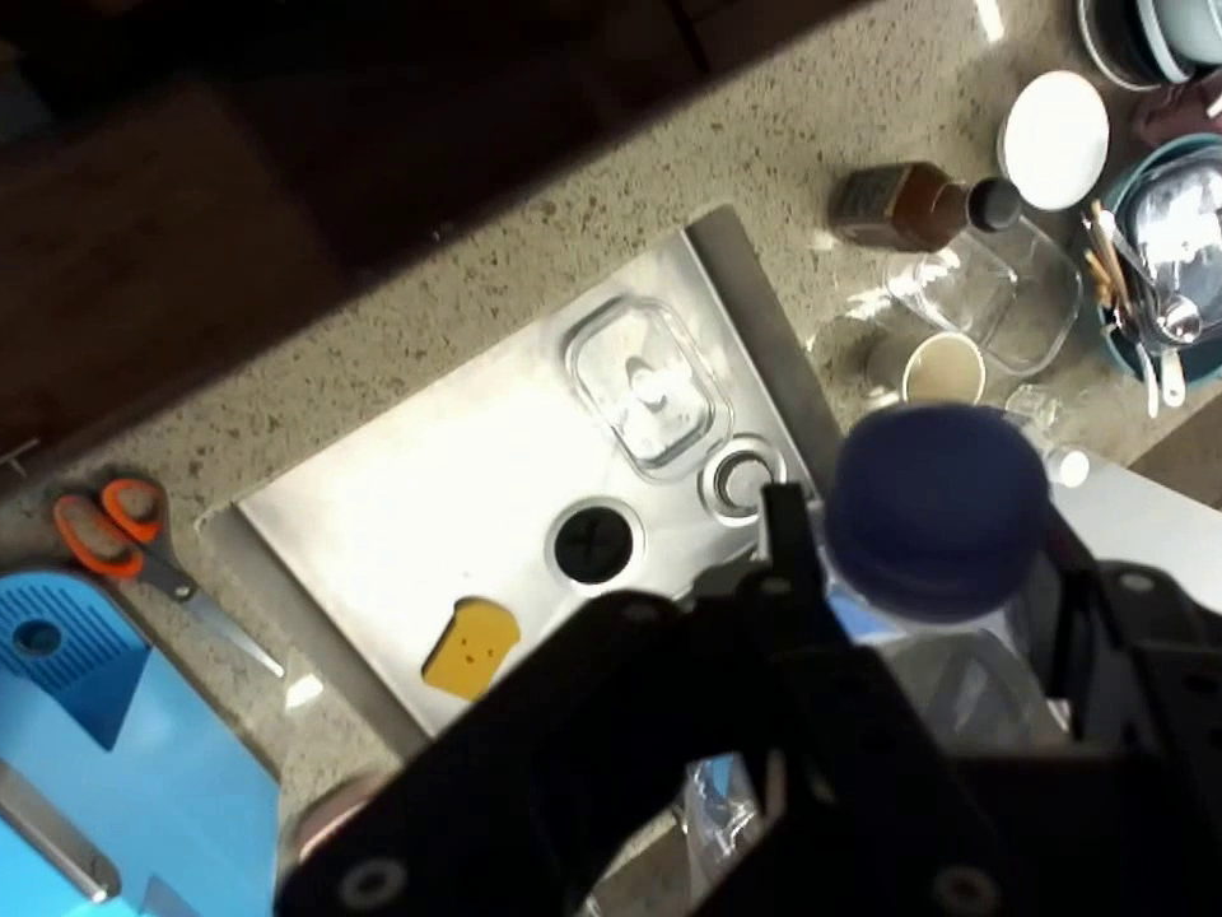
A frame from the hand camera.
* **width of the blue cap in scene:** 0.03 metres.
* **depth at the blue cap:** 0.14 metres.
